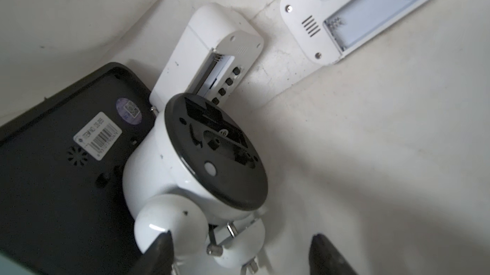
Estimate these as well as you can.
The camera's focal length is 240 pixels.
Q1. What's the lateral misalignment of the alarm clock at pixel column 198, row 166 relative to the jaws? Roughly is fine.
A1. Left by 0.02 metres

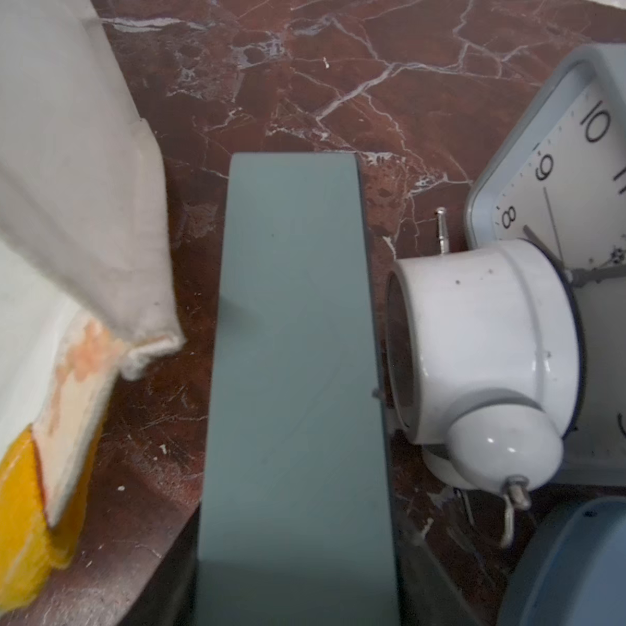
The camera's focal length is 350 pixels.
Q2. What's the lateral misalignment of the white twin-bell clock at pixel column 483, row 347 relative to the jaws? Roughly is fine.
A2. Right by 0.06 metres

